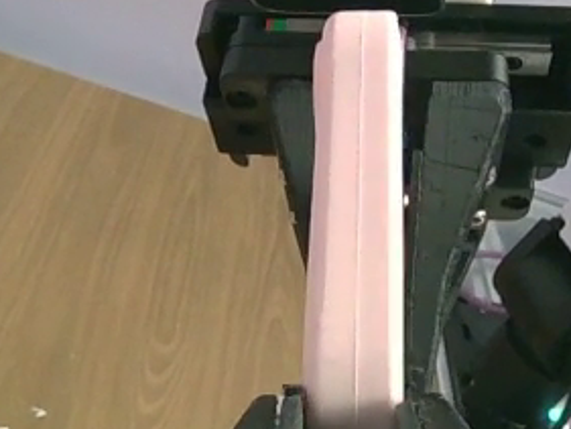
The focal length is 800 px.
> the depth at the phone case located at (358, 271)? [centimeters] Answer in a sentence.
The distance from the camera to the phone case located at (358, 271) is 10.1 centimeters.
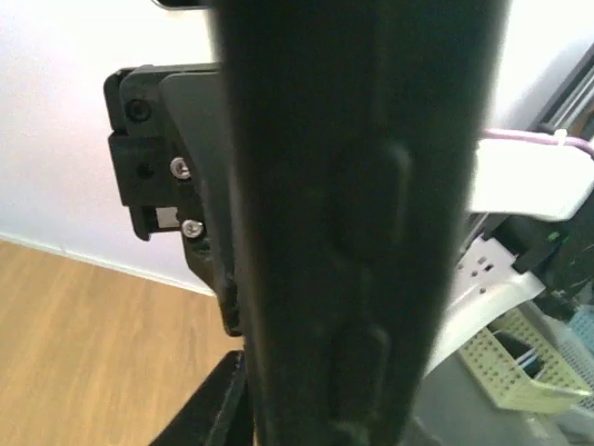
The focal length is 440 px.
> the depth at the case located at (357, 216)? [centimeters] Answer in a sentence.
The distance from the camera to the case located at (357, 216) is 4.5 centimeters.
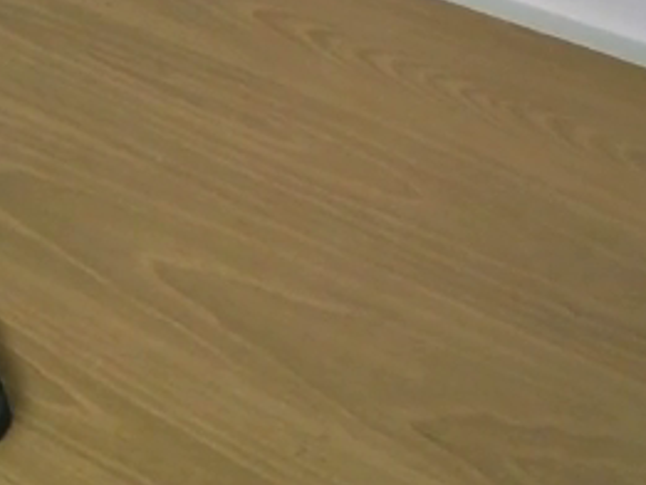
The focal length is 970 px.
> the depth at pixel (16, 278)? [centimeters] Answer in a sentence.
The distance from the camera to pixel (16, 278) is 43.7 centimeters.
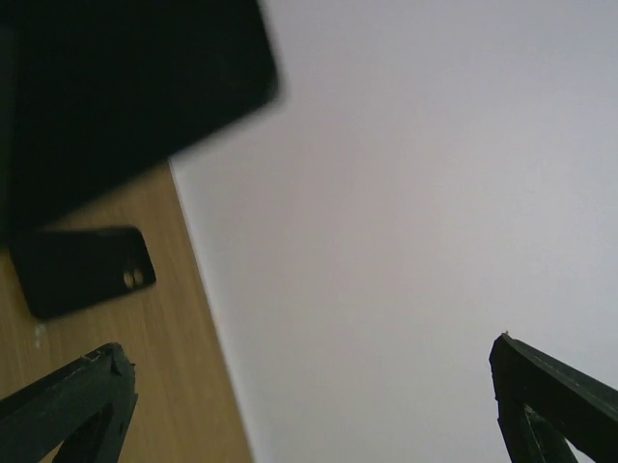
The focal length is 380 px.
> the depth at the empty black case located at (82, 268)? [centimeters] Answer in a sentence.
The distance from the camera to the empty black case located at (82, 268) is 36.5 centimeters.
